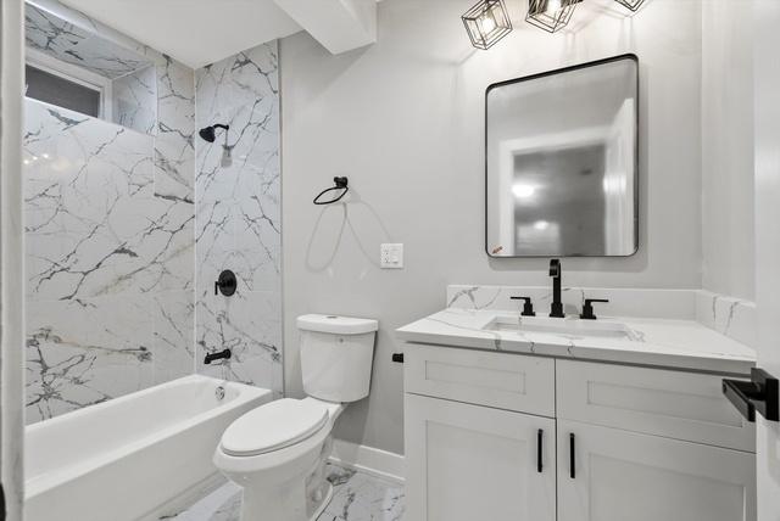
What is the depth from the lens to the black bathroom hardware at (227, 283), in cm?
227.0
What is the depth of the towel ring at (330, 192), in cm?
192.7
